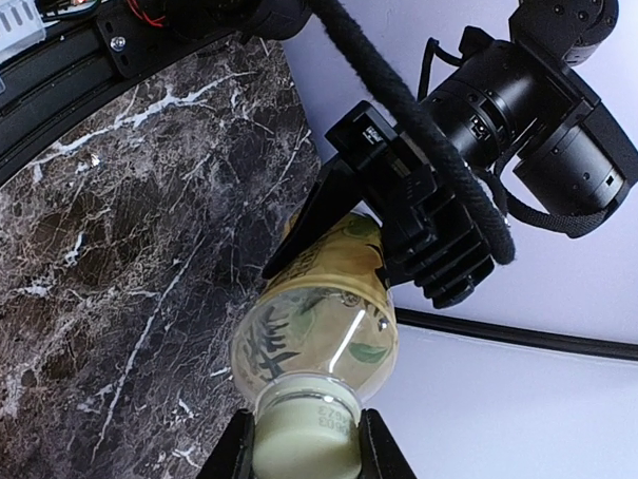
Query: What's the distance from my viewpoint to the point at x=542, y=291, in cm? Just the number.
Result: 63.0
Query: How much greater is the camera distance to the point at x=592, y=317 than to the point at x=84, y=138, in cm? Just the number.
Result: 35.5
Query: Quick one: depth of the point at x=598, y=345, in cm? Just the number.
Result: 63.3
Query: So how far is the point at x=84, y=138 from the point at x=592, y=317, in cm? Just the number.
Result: 89.1
